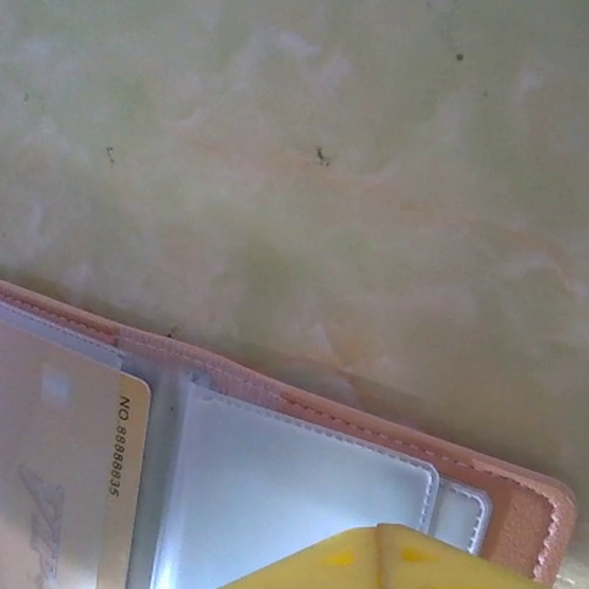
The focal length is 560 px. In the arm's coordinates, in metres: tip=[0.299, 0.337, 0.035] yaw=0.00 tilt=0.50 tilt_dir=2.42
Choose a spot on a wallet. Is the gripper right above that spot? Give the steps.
Wallet: pixel (126, 469)
Spot straight below the gripper: (409, 512)
Error right in the picture: about -0.067 m
Error up in the picture: about 0.002 m
Picture right, in the arm's axes = (cos(yaw), sin(yaw)) = (cos(0.00), sin(0.00)) = (1.000, 0.000)
Picture up, in the arm's axes = (-sin(yaw), cos(yaw)) = (0.000, 1.000)
Move = error right * picture right + error up * picture up = -0.067 * (1.000, 0.000) + 0.002 * (0.000, 1.000) = (-0.067, 0.002) m
Target = tip + move = (0.299, 0.337) + (-0.067, 0.002) = (0.232, 0.339) m
Distance to move = sqrt((-0.067)^2 + 0.002^2) = 0.067 m
Lined up (within 0.02 m)? 0.067 >= 0.02, so no
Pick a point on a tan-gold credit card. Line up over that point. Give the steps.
Tan-gold credit card: pixel (133, 404)
Spot straight below the gripper: (409, 512)
Error right in the picture: about -0.062 m
Error up in the picture: about 0.018 m
Picture right, in the arm's axes = (cos(yaw), sin(yaw)) = (cos(0.00), sin(0.00)) = (1.000, 0.000)
Picture up, in the arm's axes = (-sin(yaw), cos(yaw)) = (0.000, 1.000)
Move = error right * picture right + error up * picture up = -0.062 * (1.000, 0.000) + 0.018 * (0.000, 1.000) = (-0.062, 0.018) m
Target = tip + move = (0.299, 0.337) + (-0.062, 0.018) = (0.237, 0.355) m
Distance to move = sqrt((-0.062)^2 + 0.018^2) = 0.065 m
Lined up already (within 0.02 m)? 0.065 >= 0.02, so no
